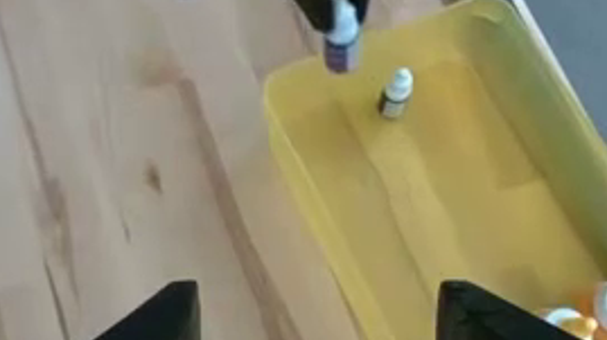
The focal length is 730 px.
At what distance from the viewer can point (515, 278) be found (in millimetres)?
501

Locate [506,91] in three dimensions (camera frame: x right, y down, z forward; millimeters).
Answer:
(146, -57, 544)

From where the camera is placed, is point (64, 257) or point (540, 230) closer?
point (64, 257)

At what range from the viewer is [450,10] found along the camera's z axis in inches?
19.91

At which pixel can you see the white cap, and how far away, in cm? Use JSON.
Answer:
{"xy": [341, 16], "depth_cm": 37.2}

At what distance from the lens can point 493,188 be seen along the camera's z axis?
0.525m

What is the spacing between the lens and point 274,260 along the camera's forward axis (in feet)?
1.591

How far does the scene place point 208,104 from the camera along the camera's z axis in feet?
1.722

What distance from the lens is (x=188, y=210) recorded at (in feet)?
1.611

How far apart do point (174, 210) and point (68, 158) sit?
0.082m

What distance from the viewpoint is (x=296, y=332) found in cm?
46.7

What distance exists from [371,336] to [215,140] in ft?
0.559

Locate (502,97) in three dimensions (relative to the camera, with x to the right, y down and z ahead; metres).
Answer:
(0.144, -0.052, 0.548)

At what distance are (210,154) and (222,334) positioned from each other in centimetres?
12.6

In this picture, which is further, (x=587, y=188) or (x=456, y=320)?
(x=587, y=188)

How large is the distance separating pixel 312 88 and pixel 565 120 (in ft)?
0.570

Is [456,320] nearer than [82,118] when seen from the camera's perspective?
Yes

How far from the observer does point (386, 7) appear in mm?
577
